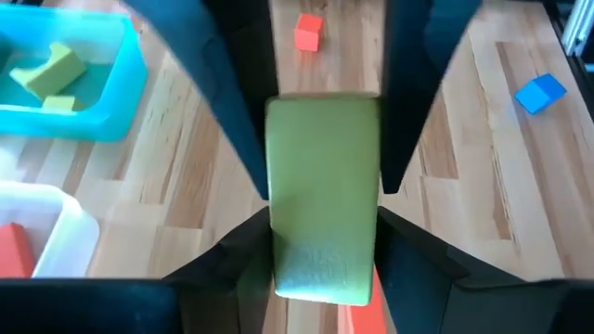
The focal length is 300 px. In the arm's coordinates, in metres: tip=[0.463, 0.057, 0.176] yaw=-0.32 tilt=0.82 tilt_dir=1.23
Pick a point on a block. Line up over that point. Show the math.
Block: pixel (324, 194)
Spot straight below the gripper: (327, 222)
Error right in the picture ≈ -0.003 m
Error up in the picture ≈ -0.002 m
Picture right, in the arm's axes = (cos(yaw), sin(yaw)) = (cos(-0.32), sin(-0.32)) = (0.949, -0.315)
Picture up, in the arm's axes = (-sin(yaw), cos(yaw)) = (0.315, 0.949)
Move = error right × picture right + error up × picture up = -0.003 × (0.949, -0.315) + (-0.002) × (0.315, 0.949) = (-0.003, -0.001) m
New position = tip + move = (0.463, 0.057) + (-0.003, -0.001) = (0.460, 0.056) m
Distance to move = √((-0.003)² + (-0.001)²) = 0.003 m
Lined up to begin with (within 0.02 m)? 0.003 < 0.02, so yes
